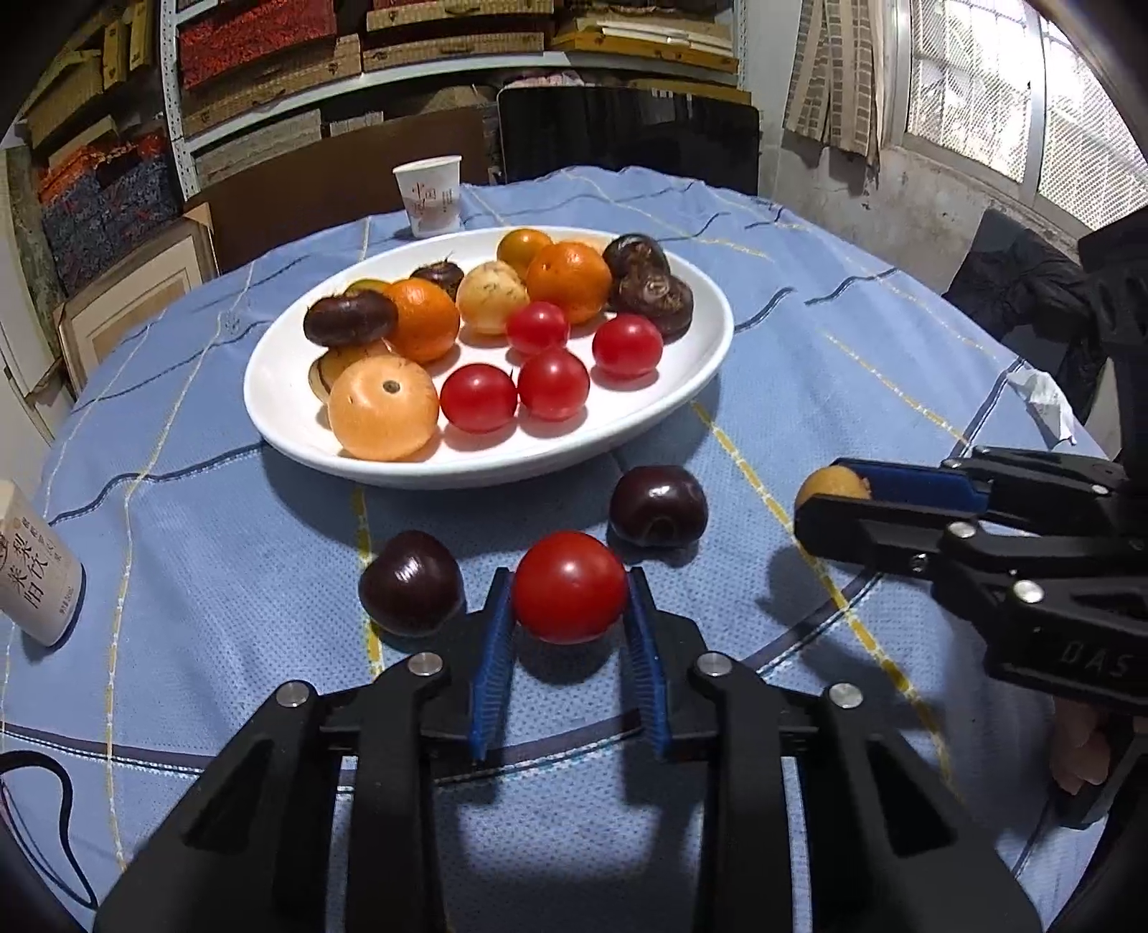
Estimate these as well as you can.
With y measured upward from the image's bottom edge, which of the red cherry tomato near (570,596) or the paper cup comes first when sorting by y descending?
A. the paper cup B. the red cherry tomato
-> A. the paper cup
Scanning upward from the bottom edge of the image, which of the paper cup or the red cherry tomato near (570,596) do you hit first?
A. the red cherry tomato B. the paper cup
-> A. the red cherry tomato
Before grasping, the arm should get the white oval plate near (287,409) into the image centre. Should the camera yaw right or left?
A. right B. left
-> B. left
